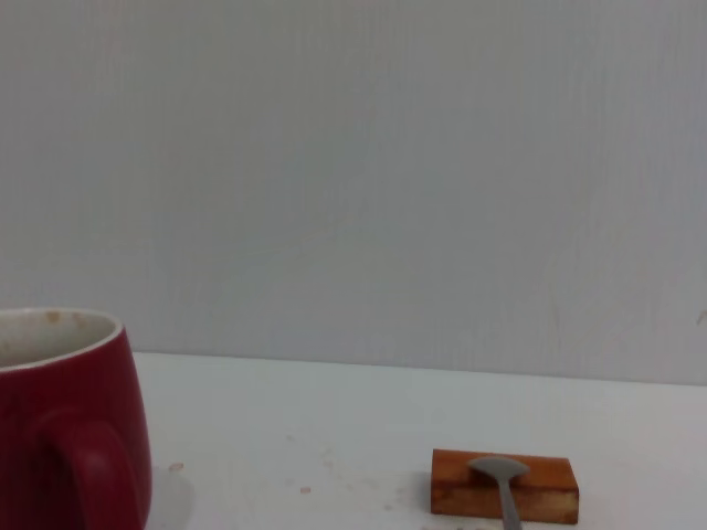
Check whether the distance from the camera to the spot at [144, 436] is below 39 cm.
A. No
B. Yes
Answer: B
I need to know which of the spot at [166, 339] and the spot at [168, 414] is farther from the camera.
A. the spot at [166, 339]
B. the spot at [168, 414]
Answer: A
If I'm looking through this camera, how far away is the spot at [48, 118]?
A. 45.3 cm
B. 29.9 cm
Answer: A
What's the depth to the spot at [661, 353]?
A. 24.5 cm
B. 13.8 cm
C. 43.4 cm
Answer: C
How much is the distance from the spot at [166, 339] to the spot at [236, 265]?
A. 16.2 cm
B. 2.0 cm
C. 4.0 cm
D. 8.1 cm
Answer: D
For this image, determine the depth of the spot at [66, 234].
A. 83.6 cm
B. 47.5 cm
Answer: B
